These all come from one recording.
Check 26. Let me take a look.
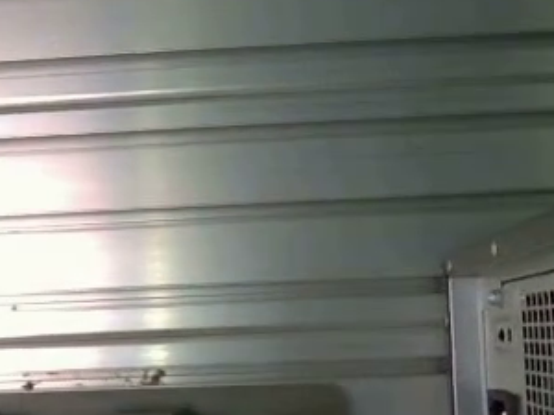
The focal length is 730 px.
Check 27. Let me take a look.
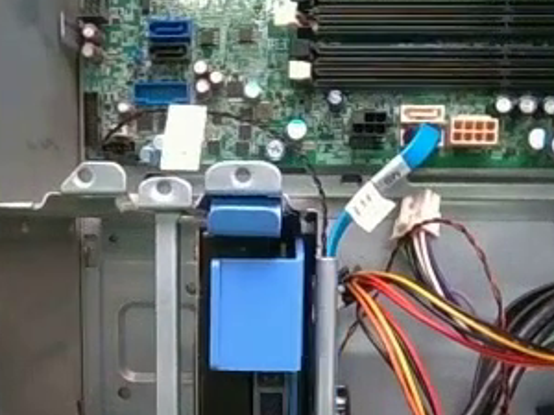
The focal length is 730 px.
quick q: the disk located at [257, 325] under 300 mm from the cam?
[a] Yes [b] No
a
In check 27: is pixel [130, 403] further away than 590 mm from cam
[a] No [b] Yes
a
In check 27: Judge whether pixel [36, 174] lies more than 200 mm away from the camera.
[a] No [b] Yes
b
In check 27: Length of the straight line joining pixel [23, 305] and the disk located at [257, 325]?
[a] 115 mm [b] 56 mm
a
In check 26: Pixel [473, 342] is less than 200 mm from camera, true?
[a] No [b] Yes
a
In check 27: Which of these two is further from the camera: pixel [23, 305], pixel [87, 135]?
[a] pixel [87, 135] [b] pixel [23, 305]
a
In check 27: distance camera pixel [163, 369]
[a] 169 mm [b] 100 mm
a
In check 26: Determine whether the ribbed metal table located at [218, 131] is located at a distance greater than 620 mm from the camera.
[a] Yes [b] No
b
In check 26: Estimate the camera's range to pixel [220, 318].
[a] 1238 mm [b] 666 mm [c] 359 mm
c
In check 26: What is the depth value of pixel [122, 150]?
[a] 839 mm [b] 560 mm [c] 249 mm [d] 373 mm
d
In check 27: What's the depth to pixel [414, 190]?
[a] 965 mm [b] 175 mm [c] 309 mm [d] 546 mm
c
